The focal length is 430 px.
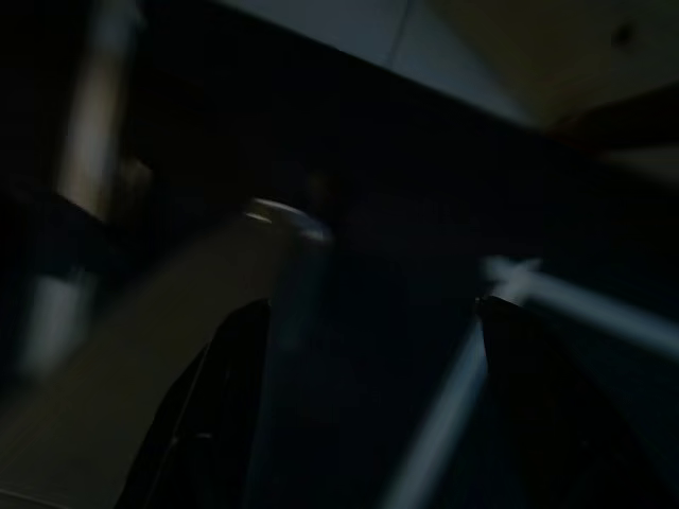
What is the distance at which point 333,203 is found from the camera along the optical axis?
23.88 inches

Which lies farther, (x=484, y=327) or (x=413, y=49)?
(x=413, y=49)

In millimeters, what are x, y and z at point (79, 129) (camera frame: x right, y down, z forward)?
(-380, -173, 623)

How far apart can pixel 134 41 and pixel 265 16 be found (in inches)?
7.38

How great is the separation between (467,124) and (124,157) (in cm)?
49.1

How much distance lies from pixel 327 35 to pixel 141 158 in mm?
316

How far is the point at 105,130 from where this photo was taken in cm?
62.0

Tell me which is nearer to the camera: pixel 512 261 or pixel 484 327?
pixel 484 327

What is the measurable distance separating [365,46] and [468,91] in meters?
0.153

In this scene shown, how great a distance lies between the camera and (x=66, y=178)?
0.638 metres

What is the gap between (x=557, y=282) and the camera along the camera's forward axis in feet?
2.011

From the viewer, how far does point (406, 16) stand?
0.575 metres

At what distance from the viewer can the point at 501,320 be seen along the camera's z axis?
10.1cm

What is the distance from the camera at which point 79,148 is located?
2.061 feet

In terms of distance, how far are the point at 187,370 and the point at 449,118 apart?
0.577m

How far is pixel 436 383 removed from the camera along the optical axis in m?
0.657

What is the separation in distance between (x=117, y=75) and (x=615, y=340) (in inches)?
31.91

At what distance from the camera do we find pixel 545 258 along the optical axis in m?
0.608

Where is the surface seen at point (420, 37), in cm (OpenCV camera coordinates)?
(10.9, -28.4, 57.8)

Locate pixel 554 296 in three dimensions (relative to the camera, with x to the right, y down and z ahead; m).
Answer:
(0.309, 0.069, 0.617)
